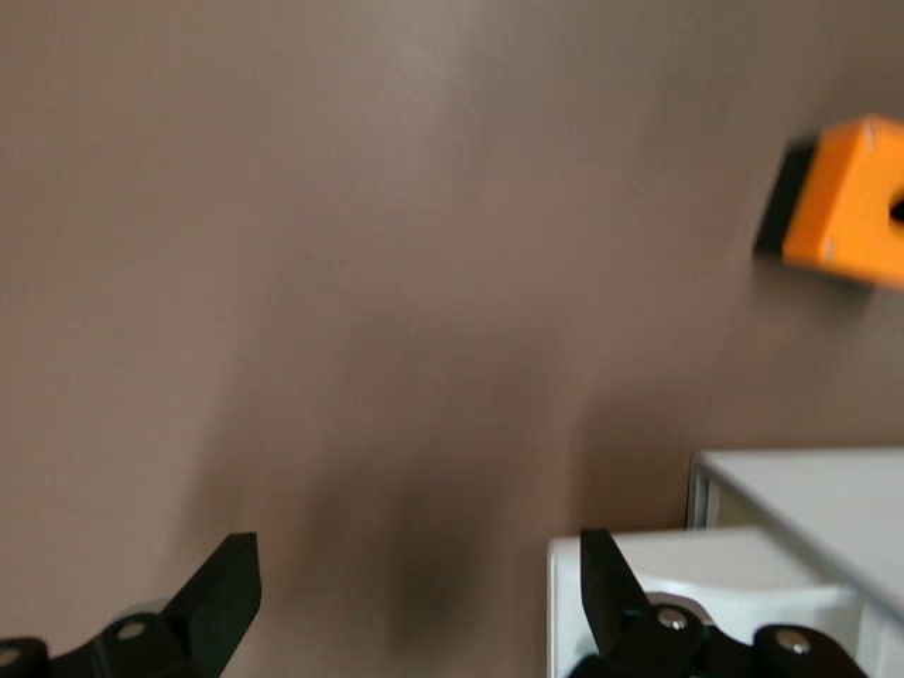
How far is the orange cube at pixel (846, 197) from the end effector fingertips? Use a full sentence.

Measured from the fingertips, the orange cube at pixel (846, 197) is 27.8 cm away.

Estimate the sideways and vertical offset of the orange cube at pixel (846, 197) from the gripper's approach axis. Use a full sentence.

The sideways and vertical offset from the gripper's axis to the orange cube at pixel (846, 197) is 21.5 cm to the right and 12.0 cm up.

